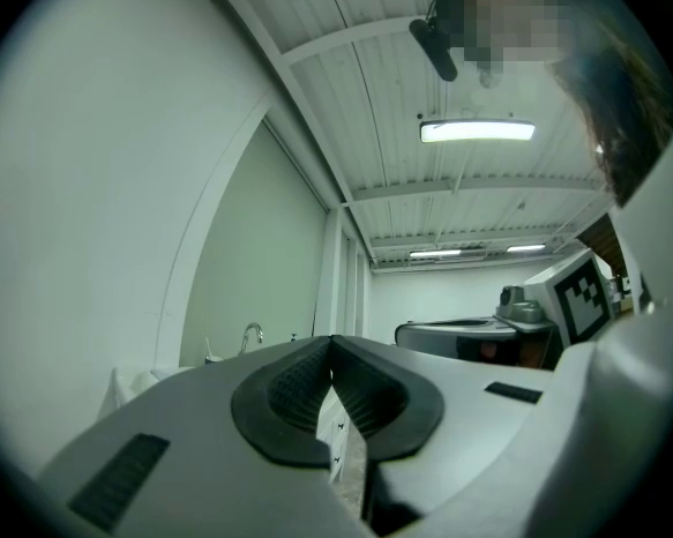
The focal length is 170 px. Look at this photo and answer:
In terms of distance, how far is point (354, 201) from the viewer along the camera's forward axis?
2165 millimetres

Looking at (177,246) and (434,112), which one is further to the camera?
(434,112)

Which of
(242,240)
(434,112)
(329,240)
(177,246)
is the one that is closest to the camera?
(177,246)

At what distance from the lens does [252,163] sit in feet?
3.196

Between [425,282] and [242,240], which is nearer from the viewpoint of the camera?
[242,240]

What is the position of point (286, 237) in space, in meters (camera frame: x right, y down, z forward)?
(-0.411, -0.261, 1.386)

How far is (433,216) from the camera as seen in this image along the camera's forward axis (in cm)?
264.5

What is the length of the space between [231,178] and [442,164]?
83.82 inches

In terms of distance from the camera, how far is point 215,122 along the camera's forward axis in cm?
53.6

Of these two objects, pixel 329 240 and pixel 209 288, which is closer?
pixel 209 288

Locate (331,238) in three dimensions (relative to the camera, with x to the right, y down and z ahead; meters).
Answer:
(-0.056, -0.372, 2.085)

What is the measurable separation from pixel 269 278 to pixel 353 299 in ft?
5.606

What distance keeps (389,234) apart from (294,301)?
2555 millimetres

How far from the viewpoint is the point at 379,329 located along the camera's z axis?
4.309 metres

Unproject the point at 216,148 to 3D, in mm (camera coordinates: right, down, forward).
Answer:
(-538, -536, 576)

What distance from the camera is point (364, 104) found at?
3.675 ft

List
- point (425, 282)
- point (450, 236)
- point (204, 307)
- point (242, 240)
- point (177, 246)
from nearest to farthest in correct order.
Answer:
point (177, 246) < point (204, 307) < point (242, 240) < point (450, 236) < point (425, 282)

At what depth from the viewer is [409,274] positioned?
4499 millimetres

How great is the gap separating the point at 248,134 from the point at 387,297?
4.430 m

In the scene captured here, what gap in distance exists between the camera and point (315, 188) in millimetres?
1812

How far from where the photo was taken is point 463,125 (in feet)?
2.994

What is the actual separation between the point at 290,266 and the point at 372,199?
1410 millimetres

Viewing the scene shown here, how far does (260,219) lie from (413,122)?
1616 mm
